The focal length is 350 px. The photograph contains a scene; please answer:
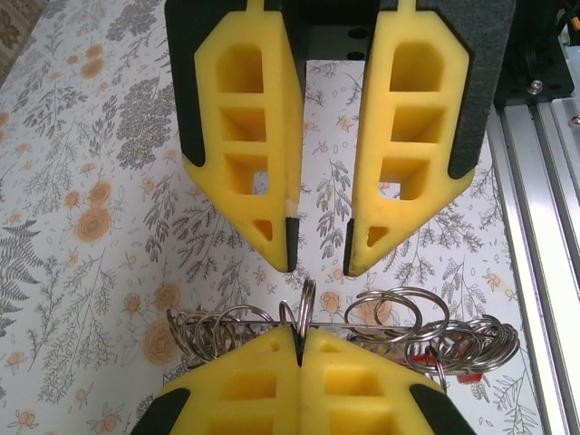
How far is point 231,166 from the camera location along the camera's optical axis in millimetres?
89

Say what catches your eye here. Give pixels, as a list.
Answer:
- small upright split ring [308,304]
- thin keyring [337,325]

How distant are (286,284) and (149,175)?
0.222 meters

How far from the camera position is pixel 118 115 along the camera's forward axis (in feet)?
1.576

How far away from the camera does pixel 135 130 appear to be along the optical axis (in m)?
0.460

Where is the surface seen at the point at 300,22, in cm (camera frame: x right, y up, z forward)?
(0.2, 6.0, 10.8)

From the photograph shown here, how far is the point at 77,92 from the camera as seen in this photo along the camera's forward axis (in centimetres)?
52.3

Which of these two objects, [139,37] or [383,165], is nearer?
[383,165]

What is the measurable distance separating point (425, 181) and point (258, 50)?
48mm

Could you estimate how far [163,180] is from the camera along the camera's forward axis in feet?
1.357

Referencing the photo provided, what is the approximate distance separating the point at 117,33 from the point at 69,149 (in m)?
0.228

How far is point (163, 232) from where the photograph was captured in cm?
38.2

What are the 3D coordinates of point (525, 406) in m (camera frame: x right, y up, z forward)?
(0.167, -0.136, 0.252)

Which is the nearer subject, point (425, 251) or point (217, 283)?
point (425, 251)

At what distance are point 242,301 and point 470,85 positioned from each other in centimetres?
29.0

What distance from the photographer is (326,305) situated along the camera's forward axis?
31.1 cm

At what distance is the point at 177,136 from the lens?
0.439 meters

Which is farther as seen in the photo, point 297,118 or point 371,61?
point 297,118
